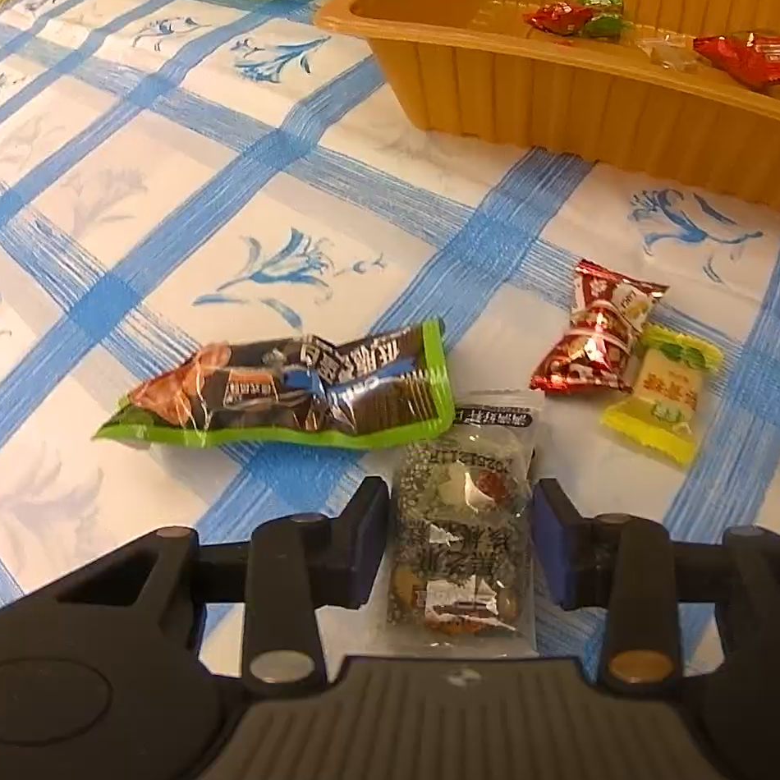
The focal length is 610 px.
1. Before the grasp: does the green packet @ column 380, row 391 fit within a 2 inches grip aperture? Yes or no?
Yes.
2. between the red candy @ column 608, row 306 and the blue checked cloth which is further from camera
The blue checked cloth.
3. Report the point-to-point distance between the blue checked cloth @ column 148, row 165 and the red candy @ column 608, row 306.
9.1 inches.
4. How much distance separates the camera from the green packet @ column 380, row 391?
6.7 inches.
